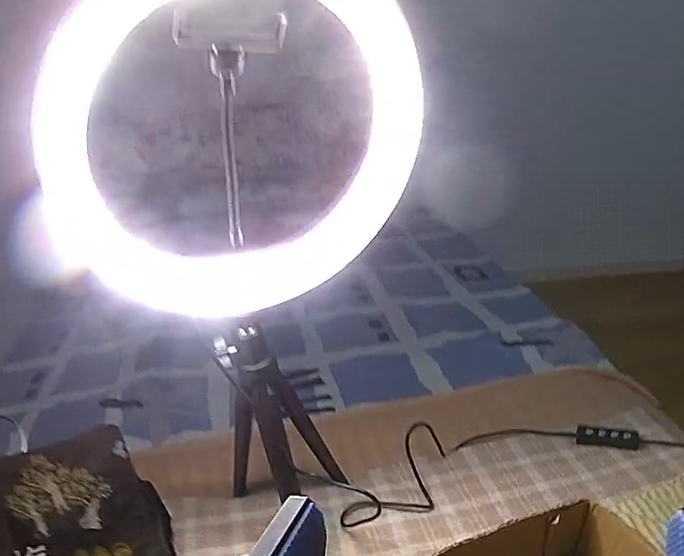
**Question:** Need depth of the black printed bag seen at <36, 524> from the camera. Measure in centimetres. Number only.
**Answer:** 36.9

**Question:** Quick one: the small tripod seen at <258, 416> or the open cardboard box seen at <489, 551>, which is farther out from the camera?
**Answer:** small tripod

**Question:** For the spot at <195, 210> and the spot at <35, 279>, whose distance to the camera is larger?
**Answer:** spot at <35, 279>

